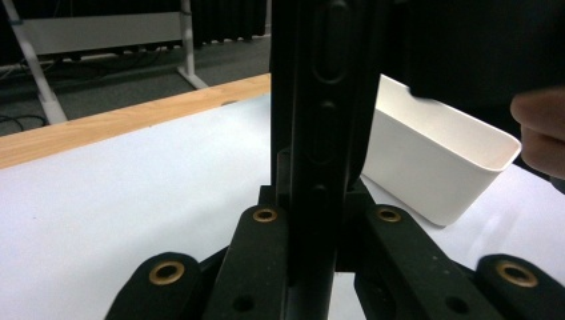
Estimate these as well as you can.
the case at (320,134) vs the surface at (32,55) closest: the case at (320,134)
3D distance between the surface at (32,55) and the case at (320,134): 171.5 centimeters
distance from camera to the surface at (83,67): 178.6 centimeters
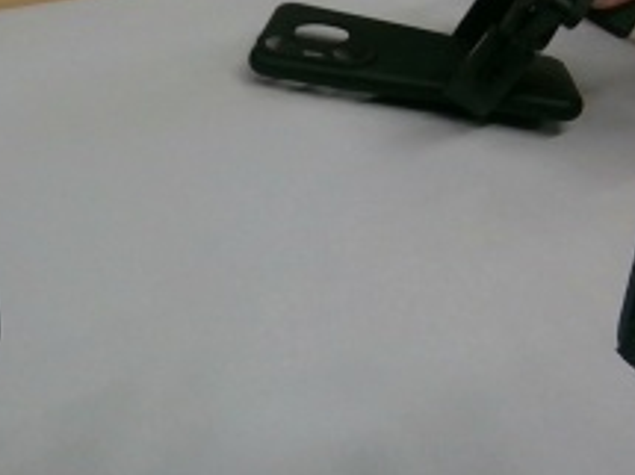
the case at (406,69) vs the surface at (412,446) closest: the surface at (412,446)
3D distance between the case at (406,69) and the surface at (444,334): 16.3 centimeters
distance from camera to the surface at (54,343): 19.4 centimeters
